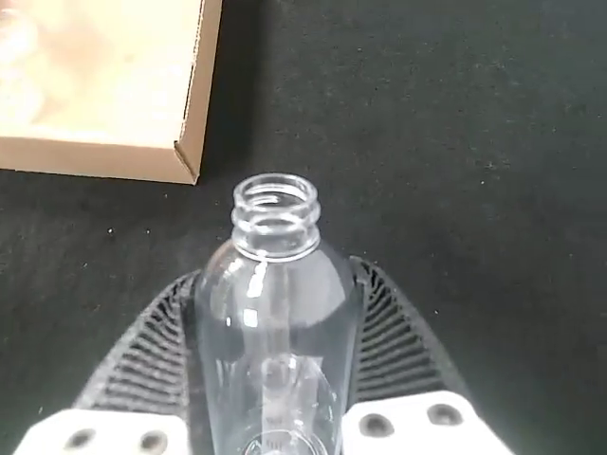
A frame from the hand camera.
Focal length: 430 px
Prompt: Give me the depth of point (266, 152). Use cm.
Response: 24.2 cm from the camera.

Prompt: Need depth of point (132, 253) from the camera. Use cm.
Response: It's roughly 23.1 cm from the lens.

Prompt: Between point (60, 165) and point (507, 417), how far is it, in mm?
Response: ~257 mm

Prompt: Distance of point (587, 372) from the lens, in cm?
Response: It's about 21.1 cm away.

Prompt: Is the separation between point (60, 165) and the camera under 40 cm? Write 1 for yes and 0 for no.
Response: 1

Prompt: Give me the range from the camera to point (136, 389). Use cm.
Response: Depth: 8.5 cm.

